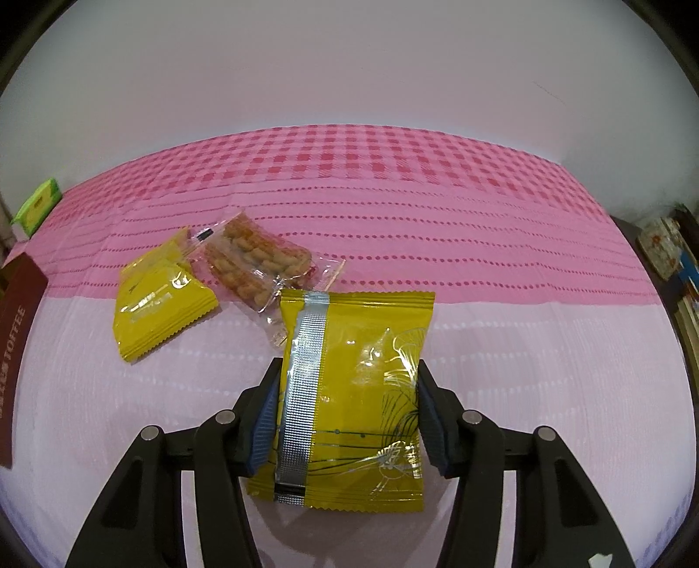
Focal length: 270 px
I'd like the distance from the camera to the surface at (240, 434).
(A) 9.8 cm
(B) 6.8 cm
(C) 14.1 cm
B

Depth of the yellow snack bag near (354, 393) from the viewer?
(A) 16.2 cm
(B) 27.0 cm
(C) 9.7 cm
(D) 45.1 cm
C

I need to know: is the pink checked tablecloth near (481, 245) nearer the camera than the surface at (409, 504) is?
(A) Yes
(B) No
B

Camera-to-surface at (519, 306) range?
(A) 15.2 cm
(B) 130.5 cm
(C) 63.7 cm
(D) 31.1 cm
A

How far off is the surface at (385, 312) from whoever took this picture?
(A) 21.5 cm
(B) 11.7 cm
B

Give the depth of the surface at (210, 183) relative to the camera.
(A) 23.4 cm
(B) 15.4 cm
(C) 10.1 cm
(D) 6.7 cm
A

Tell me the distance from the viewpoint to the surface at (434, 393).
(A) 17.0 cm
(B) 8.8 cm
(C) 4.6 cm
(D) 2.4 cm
B

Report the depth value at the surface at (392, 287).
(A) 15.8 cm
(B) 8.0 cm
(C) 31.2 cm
A

